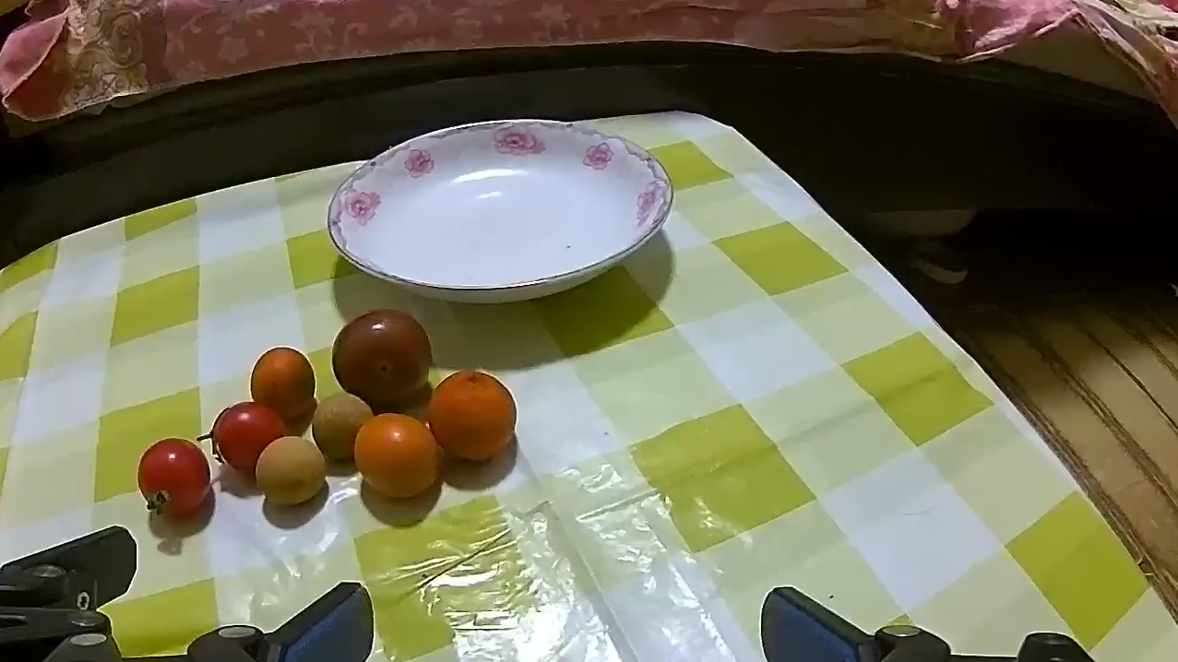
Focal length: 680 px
Q: Before I do anything, I need to know how wide the small orange fruit at (470, 413) is.
A: ~34 mm
Q: Which one is more in the foreground, the small orange fruit at (470, 413) or the floral plate at (501, 209)?
A: The small orange fruit
Q: Estimate depth: the red cherry tomato at (172, 467).
A: ~228 mm
